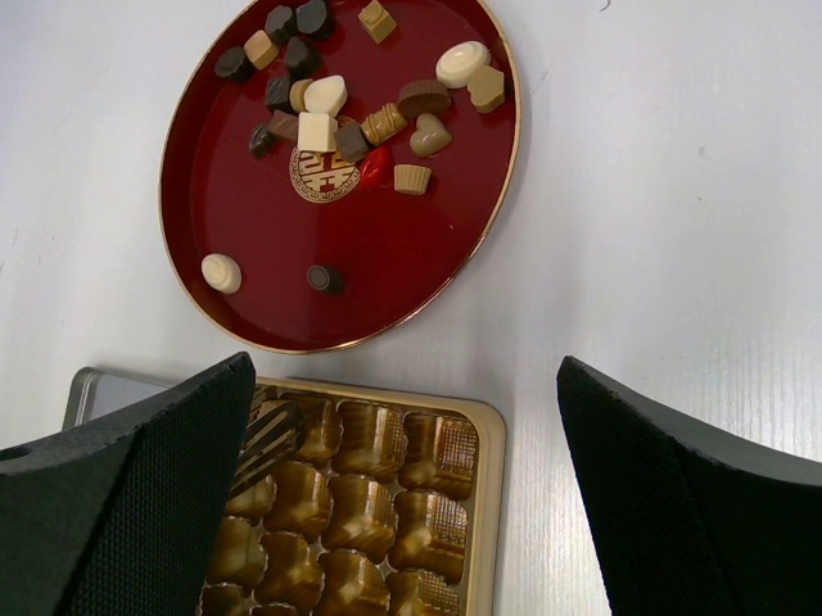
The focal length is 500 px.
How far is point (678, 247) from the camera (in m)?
0.286
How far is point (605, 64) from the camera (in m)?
0.317
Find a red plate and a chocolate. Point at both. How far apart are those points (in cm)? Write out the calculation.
Red plate: pixel (398, 247), depth ≈ 35.2 cm
Chocolate: pixel (233, 67), depth ≈ 41.4 cm
Difference in the image plane ≈ 21.0 cm
Depth difference = 41.4 − 35.2 = 6.2 cm
Straight-line distance = √(difference in the image plane² + depth difference²) = √(21.0² + 6.2²) = 21.9 cm
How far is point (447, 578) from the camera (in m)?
0.265
